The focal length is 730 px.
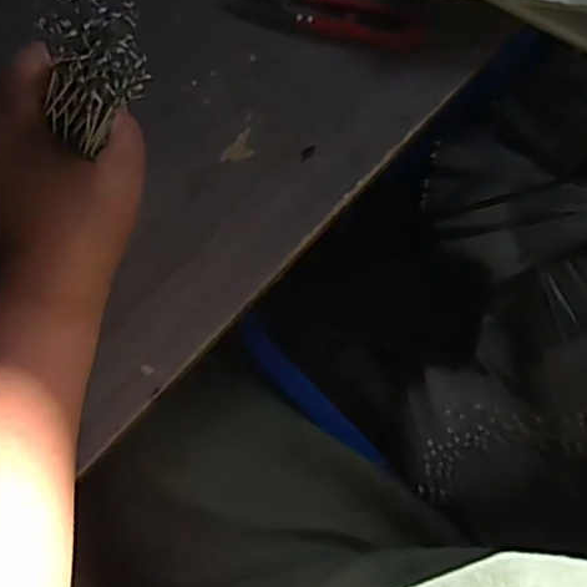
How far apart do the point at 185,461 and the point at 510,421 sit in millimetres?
213

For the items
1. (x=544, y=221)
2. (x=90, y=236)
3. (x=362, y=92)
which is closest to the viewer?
(x=90, y=236)

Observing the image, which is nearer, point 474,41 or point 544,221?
point 474,41

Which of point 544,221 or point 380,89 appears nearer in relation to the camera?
point 380,89

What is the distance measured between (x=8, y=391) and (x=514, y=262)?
0.378m

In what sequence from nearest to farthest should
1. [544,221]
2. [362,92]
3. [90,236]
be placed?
[90,236]
[362,92]
[544,221]

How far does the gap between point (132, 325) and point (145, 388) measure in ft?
0.112

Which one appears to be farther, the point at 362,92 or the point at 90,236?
the point at 362,92

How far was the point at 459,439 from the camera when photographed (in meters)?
0.475

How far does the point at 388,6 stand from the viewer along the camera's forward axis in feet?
1.403

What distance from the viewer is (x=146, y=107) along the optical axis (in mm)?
413

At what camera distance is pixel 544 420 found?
47.6 cm

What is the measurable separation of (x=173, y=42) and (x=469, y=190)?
9.63 inches

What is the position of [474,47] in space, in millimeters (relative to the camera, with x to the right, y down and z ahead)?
(104, -143, 431)

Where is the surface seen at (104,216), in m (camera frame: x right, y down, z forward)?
(-0.083, -0.034, 0.308)

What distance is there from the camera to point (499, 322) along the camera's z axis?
1.855 ft

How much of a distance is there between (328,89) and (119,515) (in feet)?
1.027

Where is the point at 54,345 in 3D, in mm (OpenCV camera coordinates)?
(-97, 21, 286)

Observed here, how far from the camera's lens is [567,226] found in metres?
0.532

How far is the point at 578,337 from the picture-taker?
0.492 m

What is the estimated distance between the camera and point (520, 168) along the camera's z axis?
1.784 feet

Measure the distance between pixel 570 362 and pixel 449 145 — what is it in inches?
7.06

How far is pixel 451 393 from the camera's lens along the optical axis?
486 mm
